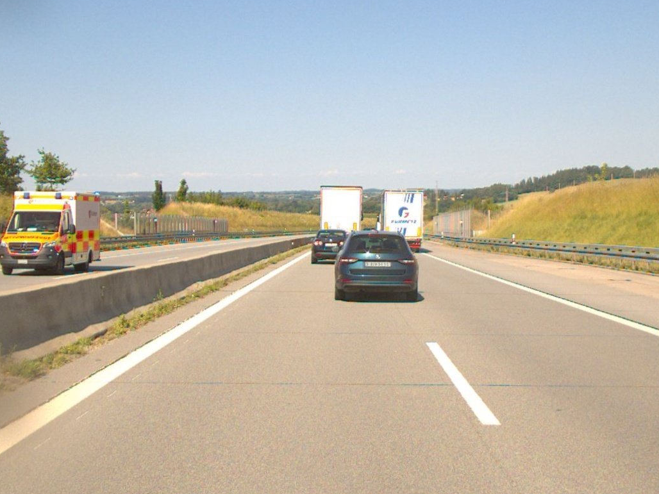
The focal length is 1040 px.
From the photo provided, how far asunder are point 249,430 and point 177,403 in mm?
1400

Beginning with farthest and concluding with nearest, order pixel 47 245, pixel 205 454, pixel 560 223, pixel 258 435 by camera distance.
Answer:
pixel 560 223
pixel 47 245
pixel 258 435
pixel 205 454

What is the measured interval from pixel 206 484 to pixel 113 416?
250 cm

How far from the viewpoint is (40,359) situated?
11.6m

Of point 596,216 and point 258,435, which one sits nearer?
point 258,435

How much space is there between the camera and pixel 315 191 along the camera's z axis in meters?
63.8

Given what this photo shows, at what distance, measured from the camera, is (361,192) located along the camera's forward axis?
2492 inches

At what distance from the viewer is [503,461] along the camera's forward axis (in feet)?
22.5

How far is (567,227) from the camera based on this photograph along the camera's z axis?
62634 mm

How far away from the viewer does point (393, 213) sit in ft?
220

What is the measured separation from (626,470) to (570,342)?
768 cm

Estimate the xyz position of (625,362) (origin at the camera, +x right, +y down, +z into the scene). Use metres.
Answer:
(3.47, 1.30, 12.07)

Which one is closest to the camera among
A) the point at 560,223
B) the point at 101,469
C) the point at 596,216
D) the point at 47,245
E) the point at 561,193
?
the point at 101,469

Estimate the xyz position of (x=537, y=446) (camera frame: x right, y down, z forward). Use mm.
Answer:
(1473, 1353, 7318)

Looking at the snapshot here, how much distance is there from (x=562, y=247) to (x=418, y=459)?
46.5m

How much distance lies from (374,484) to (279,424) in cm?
204

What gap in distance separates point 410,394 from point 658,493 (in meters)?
3.70

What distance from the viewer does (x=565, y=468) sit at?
6.67m

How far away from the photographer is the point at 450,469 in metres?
6.58

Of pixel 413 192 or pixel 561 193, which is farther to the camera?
pixel 561 193

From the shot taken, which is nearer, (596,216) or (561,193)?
(596,216)

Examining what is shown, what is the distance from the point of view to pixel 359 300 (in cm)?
2228

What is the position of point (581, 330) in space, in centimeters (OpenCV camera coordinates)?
(390, 124, 1587)
